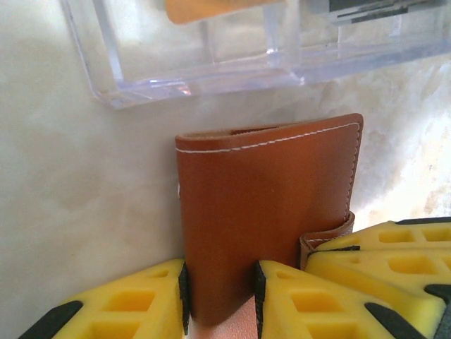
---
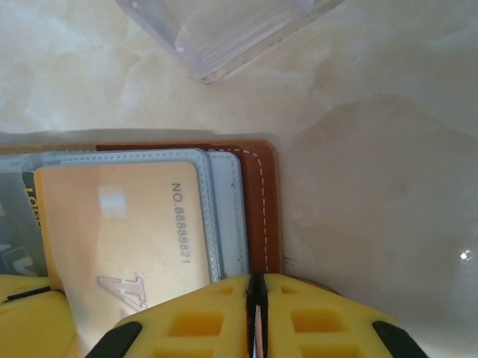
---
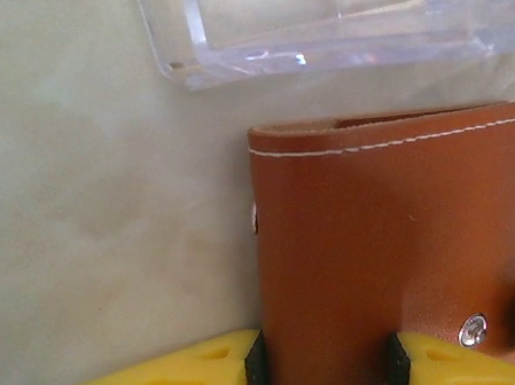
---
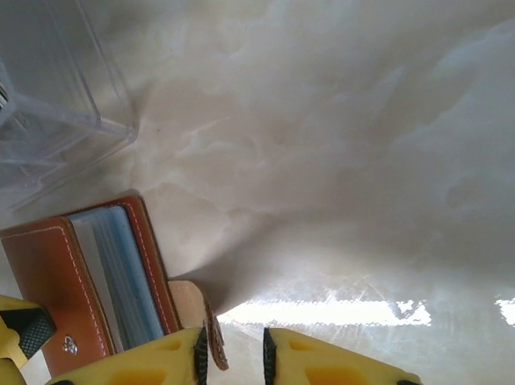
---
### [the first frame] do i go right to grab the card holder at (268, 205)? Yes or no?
yes

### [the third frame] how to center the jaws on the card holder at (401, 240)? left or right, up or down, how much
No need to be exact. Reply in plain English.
The lateral and vertical move bringing the gripper in line with the card holder at (401, 240) is 14 millimetres right and 26 millimetres up.

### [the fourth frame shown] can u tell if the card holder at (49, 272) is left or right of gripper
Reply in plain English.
For alignment with the card holder at (49, 272), the direction of travel is left.

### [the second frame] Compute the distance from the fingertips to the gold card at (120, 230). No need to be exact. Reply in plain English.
The distance separating the gold card at (120, 230) from the fingertips is 45 millimetres.

